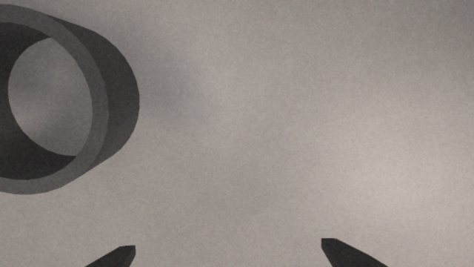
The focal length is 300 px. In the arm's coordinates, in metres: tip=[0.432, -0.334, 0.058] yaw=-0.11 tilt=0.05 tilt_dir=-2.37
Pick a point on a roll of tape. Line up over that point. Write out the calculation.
Roll of tape: pixel (106, 90)
Going straight down, the gripper lands at: (231, 166)
Gap right in the picture ≈ -0.059 m
Gap up in the picture ≈ 0.054 m
Picture right, in the arm's axes = (cos(yaw), sin(yaw)) = (cos(-0.11), sin(-0.11)) = (0.994, -0.110)
Picture up, in the arm's axes = (-sin(yaw), cos(yaw)) = (0.110, 0.994)
Move = gap right * picture right + gap up * picture up = -0.059 * (0.994, -0.110) + 0.054 * (0.110, 0.994) = (-0.053, 0.060) m
New position = tip + move = (0.432, -0.334) + (-0.053, 0.060) = (0.379, -0.274) m
Length of the move = sqrt((-0.053)^2 + 0.060^2) = 0.080 m
Lined up before the move (within 0.02 m)? 0.080 >= 0.02, so no
